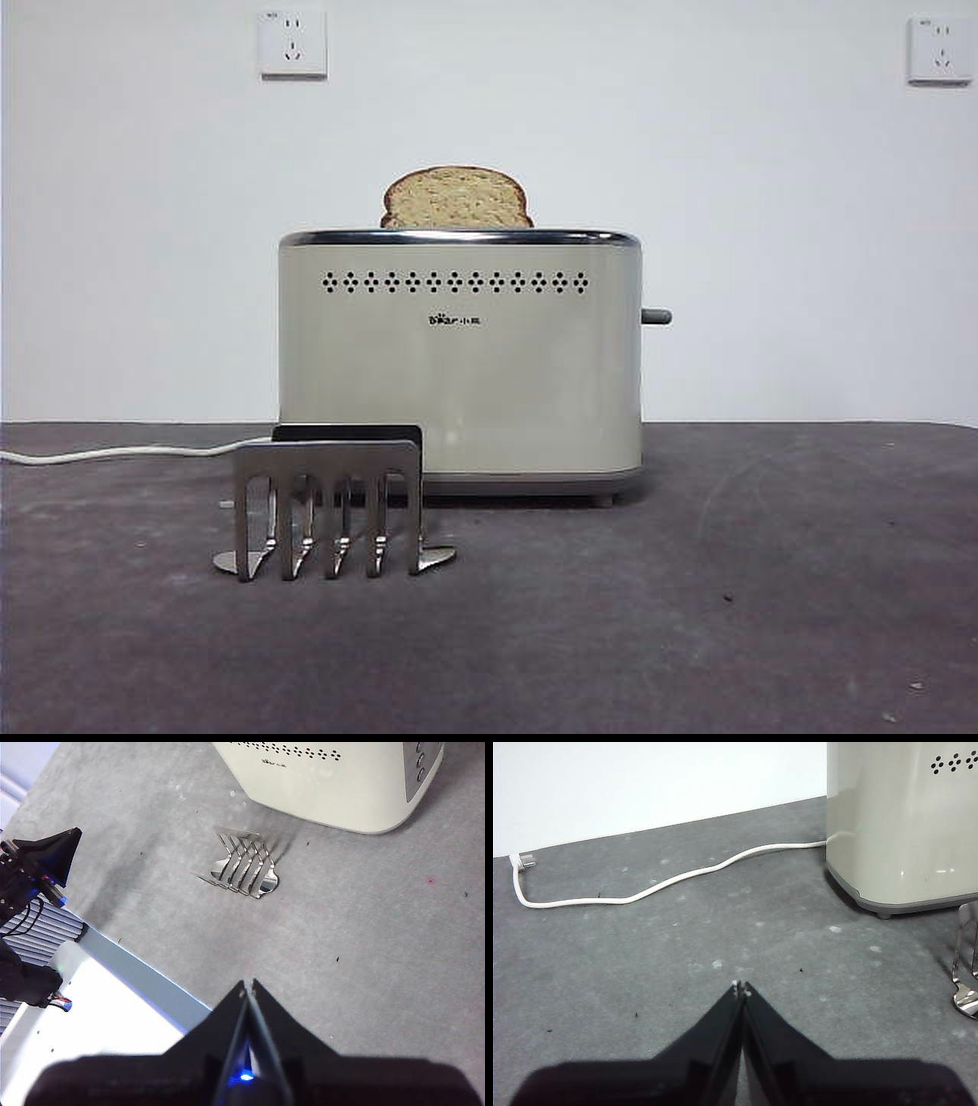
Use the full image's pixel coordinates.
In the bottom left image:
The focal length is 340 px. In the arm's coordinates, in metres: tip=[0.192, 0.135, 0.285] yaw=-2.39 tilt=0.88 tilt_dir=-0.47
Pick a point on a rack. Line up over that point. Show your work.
Rack: pixel (244, 866)
Going straight down, the gripper lands at: (349, 1057)
Error right in the picture ~ -0.116 m
Error up in the picture ~ 0.261 m
Picture right, in the arm's axes = (cos(yaw), sin(yaw)) = (cos(-2.39), sin(-2.39)) = (-0.731, -0.683)
Picture up, in the arm's axes = (-sin(yaw), cos(yaw)) = (0.683, -0.731)
Move = error right * picture right + error up * picture up = -0.116 * (-0.731, -0.683) + 0.261 * (0.683, -0.731) = (0.263, -0.112) m
Target = tip + move = (0.192, 0.135) + (0.263, -0.112) = (0.455, 0.023) m
Distance to move = sqrt(0.263**2 + (-0.112)**2) = 0.286 m
Already lined up (within 0.02 m)? 0.286 >= 0.02, so no
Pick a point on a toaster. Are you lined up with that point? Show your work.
Toaster: pixel (341, 773)
Going straight down, the gripper lands at: (349, 1057)
Error right in the picture ~ 0.038 m (measured parallel to the ground, though from here the point appears left of the landing spot)
Error up in the picture ~ 0.244 m
Picture right, in the arm's axes = (cos(yaw), sin(yaw)) = (cos(-2.39), sin(-2.39)) = (-0.731, -0.683)
Picture up, in the arm's axes = (-sin(yaw), cos(yaw)) = (0.683, -0.731)
Move = error right * picture right + error up * picture up = 0.038 * (-0.731, -0.683) + 0.244 * (0.683, -0.731) = (0.139, -0.204) m
Target = tip + move = (0.192, 0.135) + (0.139, -0.204) = (0.331, -0.069) m
Distance to move = sqrt(0.139**2 + (-0.204)**2) = 0.247 m
Lined up (within 0.02 m)? 0.247 >= 0.02, so no
